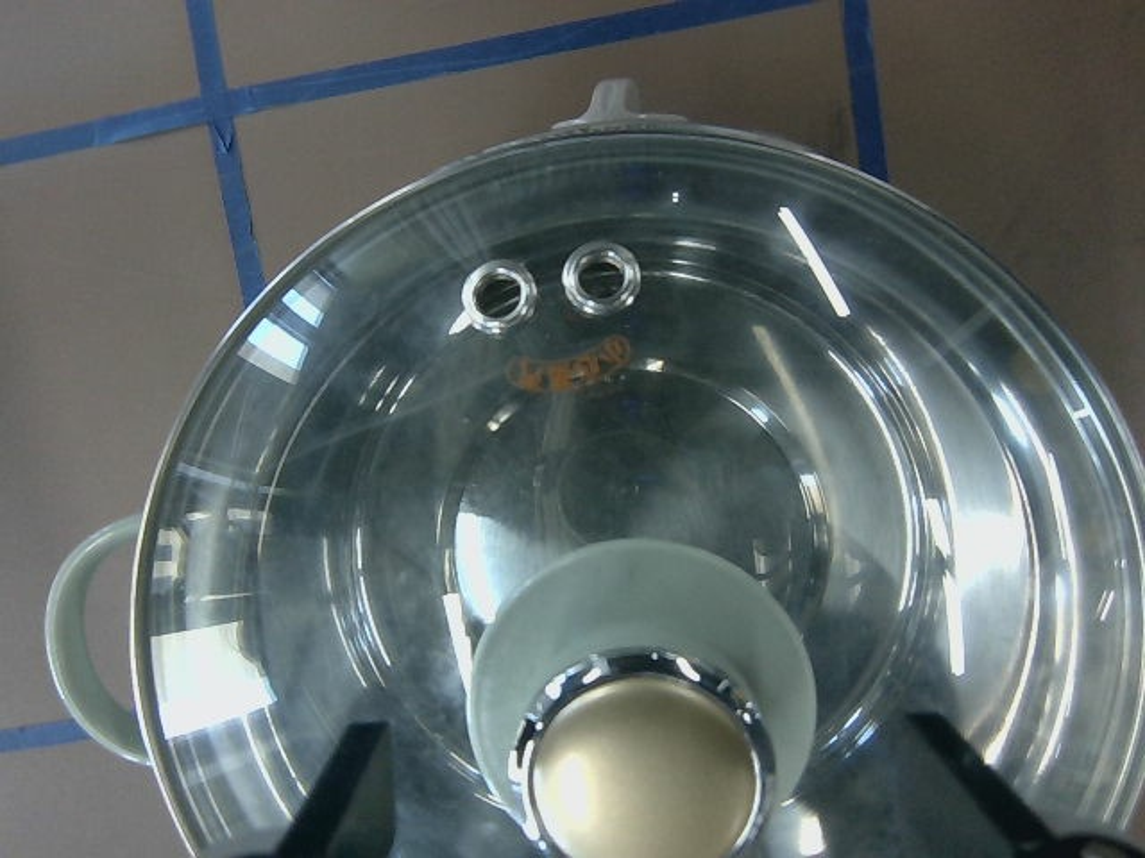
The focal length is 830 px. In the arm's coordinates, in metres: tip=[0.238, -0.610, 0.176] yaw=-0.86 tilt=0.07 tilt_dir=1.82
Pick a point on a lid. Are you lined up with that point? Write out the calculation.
Lid: pixel (383, 499)
Going straight down, the gripper lands at: (639, 734)
Error right in the picture: about -0.077 m
Error up in the picture: about 0.031 m
Picture right, in the arm's axes = (cos(yaw), sin(yaw)) = (cos(-0.86), sin(-0.86)) = (0.652, -0.758)
Picture up, in the arm's axes = (-sin(yaw), cos(yaw)) = (0.758, 0.652)
Move = error right * picture right + error up * picture up = -0.077 * (0.652, -0.758) + 0.031 * (0.758, 0.652) = (-0.027, 0.079) m
New position = tip + move = (0.238, -0.610) + (-0.027, 0.079) = (0.211, -0.531) m
Length of the move = sqrt((-0.027)^2 + 0.079^2) = 0.083 m
Lined up (within 0.02 m)? 0.083 >= 0.02, so no
